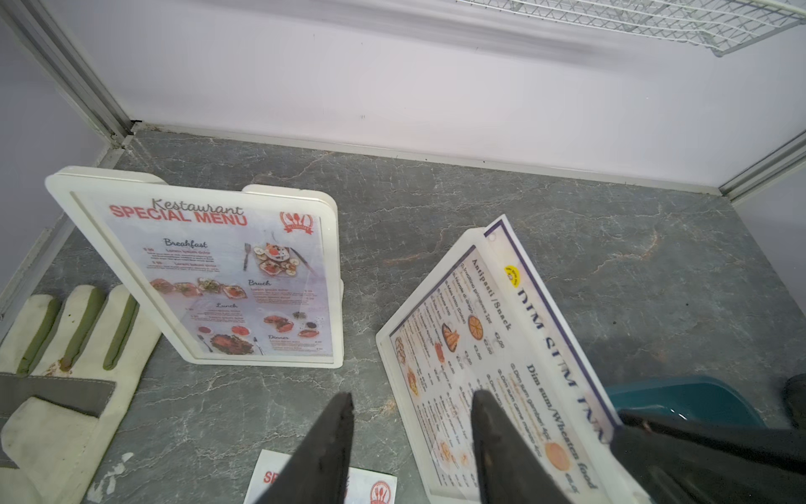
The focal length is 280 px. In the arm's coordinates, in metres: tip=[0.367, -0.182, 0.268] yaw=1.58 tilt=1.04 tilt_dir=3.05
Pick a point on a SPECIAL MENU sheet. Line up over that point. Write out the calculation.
SPECIAL MENU sheet: pixel (217, 270)
Spot straight below the gripper: (368, 428)
Gap right in the image ≈ -0.130 m
Gap up in the image ≈ 0.095 m
Image right, in the arm's axes = (cos(yaw), sin(yaw)) = (cos(1.58), sin(1.58)) = (-0.009, 1.000)
Image up, in the arm's axes = (-sin(yaw), cos(yaw)) = (-1.000, -0.009)
Move = gap right × image right + gap up × image up = -0.130 × (-0.009, 1.000) + 0.095 × (-1.000, -0.009) = (-0.094, -0.131) m
New position = tip + move = (0.367, -0.182) + (-0.094, -0.131) = (0.273, -0.313) m
Distance to move = √((-0.094)² + (-0.131)²) = 0.161 m
Lined up before the move (within 0.02 m)? 0.161 ≥ 0.02, so no
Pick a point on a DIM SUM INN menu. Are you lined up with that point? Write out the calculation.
DIM SUM INN menu: pixel (545, 331)
Spot straight below the gripper: (368, 428)
Gap right in the image ≈ 0.078 m
Gap up in the image ≈ 0.037 m
Image right, in the arm's axes = (cos(yaw), sin(yaw)) = (cos(1.58), sin(1.58)) = (-0.009, 1.000)
Image up, in the arm's axes = (-sin(yaw), cos(yaw)) = (-1.000, -0.009)
Move = gap right × image right + gap up × image up = 0.078 × (-0.009, 1.000) + 0.037 × (-1.000, -0.009) = (-0.038, 0.078) m
New position = tip + move = (0.367, -0.182) + (-0.038, 0.078) = (0.329, -0.104) m
Distance to move = √((-0.038)² + 0.078²) = 0.087 m
Lined up (within 0.02 m)? 0.087 ≥ 0.02, so no
